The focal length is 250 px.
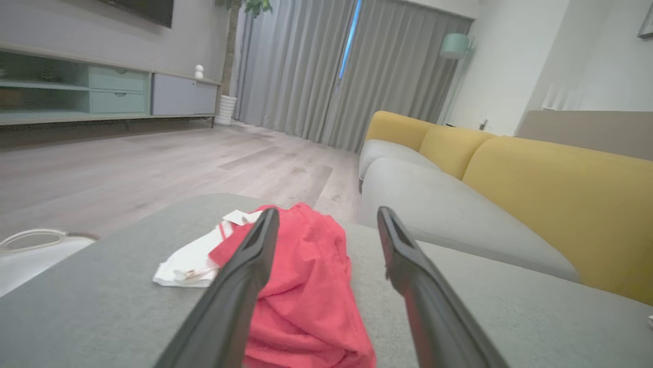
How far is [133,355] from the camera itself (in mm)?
179

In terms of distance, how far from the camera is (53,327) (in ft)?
0.602

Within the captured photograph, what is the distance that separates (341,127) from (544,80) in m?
2.424

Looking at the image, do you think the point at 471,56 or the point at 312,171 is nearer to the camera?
the point at 312,171

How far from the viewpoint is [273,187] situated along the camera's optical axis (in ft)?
5.184

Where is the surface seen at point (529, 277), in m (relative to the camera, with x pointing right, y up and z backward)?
(0.364, -0.146, -0.437)

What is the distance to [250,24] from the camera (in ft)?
11.049

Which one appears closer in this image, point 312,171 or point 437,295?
point 437,295

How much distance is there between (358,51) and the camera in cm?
334.5

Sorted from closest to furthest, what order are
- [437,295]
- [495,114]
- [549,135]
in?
[437,295], [549,135], [495,114]

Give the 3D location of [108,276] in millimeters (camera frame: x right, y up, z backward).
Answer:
(-221, -81, -243)

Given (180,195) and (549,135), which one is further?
(549,135)

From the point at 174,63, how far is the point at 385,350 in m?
3.051

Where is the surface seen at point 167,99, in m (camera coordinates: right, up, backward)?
(-1.298, 0.788, -1.996)

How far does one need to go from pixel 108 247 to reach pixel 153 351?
17.3 centimetres

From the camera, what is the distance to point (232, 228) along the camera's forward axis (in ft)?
0.974

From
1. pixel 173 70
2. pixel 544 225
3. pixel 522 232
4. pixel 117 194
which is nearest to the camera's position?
pixel 522 232

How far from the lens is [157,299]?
0.744 ft

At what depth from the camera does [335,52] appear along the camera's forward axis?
11.085ft

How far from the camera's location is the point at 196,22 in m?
2.517

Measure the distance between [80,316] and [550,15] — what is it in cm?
261.1

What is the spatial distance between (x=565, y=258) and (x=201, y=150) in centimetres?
216.3

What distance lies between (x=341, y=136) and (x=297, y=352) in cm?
365.5
